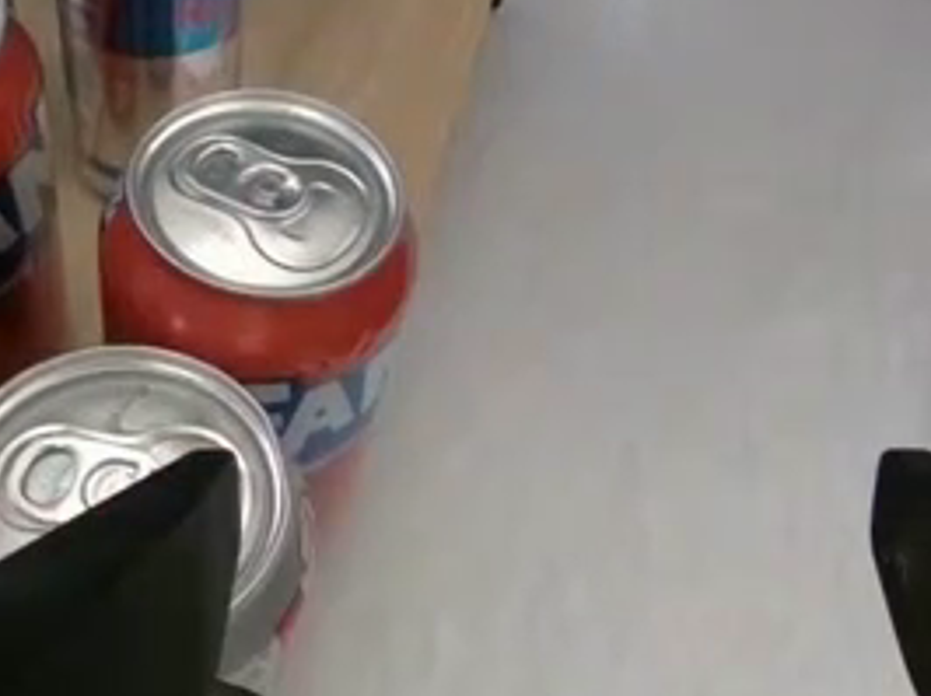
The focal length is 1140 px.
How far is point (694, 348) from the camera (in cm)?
45.4
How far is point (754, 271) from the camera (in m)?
0.485
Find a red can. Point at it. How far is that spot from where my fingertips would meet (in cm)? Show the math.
Where the fingertips would meet: at (550, 496), depth ≈ 11.0 cm
Red can: at (260, 253), depth ≈ 22.1 cm
Ahead = object depth − fingertip depth = 22.1 − 11.0 = 11.1 cm
Right of the fingertips ≈ -4.6 cm
Down from the fingertips ≈ -2.8 cm
Straight-line distance = √(ahead² + right² + down²) = √(11.1² + (-4.6)² + (-2.8)²) = 12.3 cm
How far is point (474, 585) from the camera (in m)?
0.376
